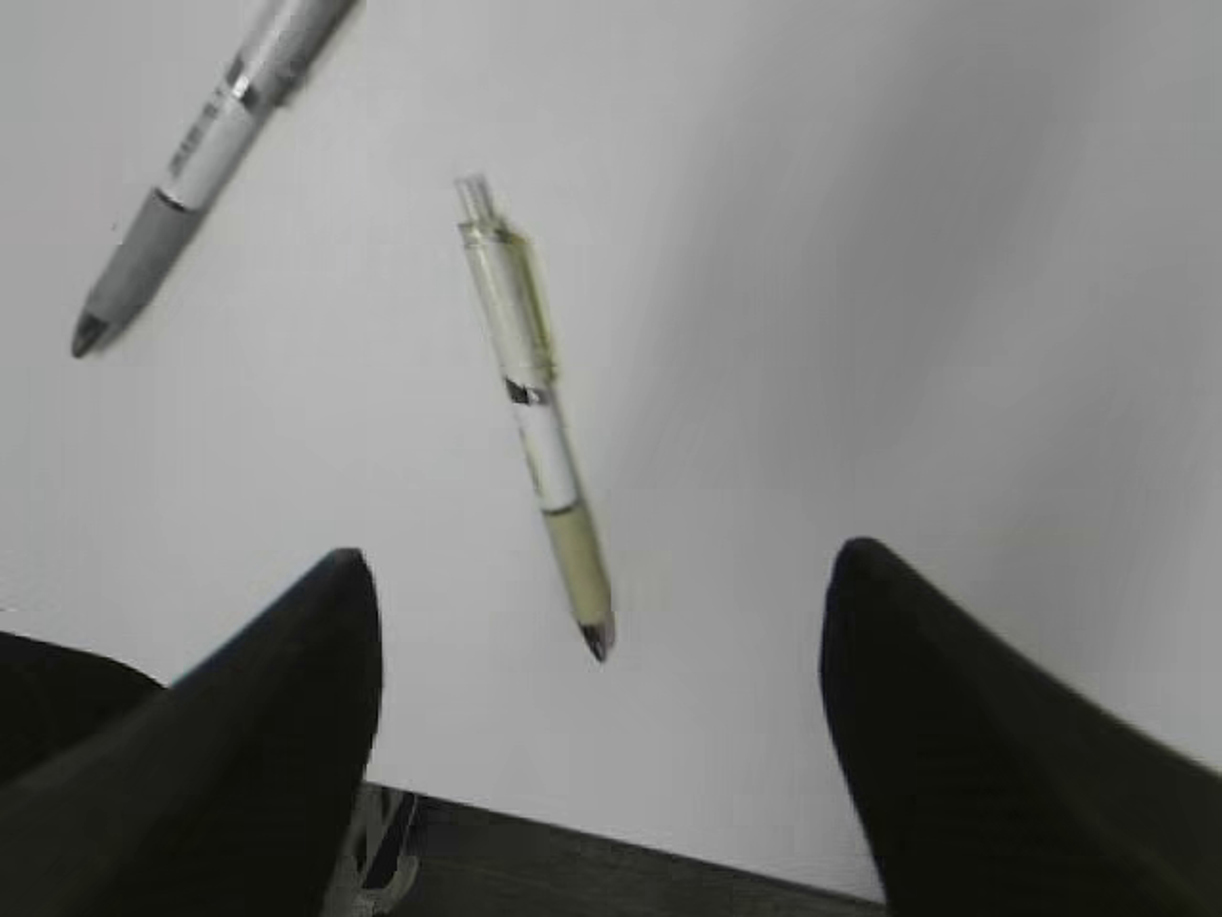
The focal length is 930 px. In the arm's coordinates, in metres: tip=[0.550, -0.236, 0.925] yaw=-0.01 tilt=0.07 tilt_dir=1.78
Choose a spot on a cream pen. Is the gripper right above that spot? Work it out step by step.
Cream pen: pixel (535, 411)
Going straight down, the gripper lands at: (604, 331)
Error right in the picture ≈ -0.019 m
Error up in the picture ≈ -0.020 m
Picture right, in the arm's axes = (cos(yaw), sin(yaw)) = (cos(-0.01), sin(-0.01)) = (1.000, -0.010)
Picture up, in the arm's axes = (-sin(yaw), cos(yaw)) = (0.010, 1.000)
Move = error right * picture right + error up * picture up = -0.019 * (1.000, -0.010) + (-0.020) * (0.010, 1.000) = (-0.019, -0.020) m
Goal = tip + move = (0.550, -0.236) + (-0.019, -0.020) = (0.531, -0.256) m
Length of the move = sqrt((-0.019)^2 + (-0.020)^2) = 0.028 m
Lined up (within 0.02 m)? 0.028 >= 0.02, so no
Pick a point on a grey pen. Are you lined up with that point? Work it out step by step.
Grey pen: pixel (201, 163)
Going straight down, the gripper lands at: (604, 331)
Error right in the picture ≈ -0.099 m
Error up in the picture ≈ 0.045 m
Picture right, in the arm's axes = (cos(yaw), sin(yaw)) = (cos(-0.01), sin(-0.01)) = (1.000, -0.010)
Picture up, in the arm's axes = (-sin(yaw), cos(yaw)) = (0.010, 1.000)
Move = error right * picture right + error up * picture up = -0.099 * (1.000, -0.010) + 0.045 * (0.010, 1.000) = (-0.099, 0.046) m
Goal = tip + move = (0.550, -0.236) + (-0.099, 0.046) = (0.451, -0.190) m
Length of the move = sqrt((-0.099)^2 + 0.046^2) = 0.109 m
Lined up (within 0.02 m)? 0.109 >= 0.02, so no
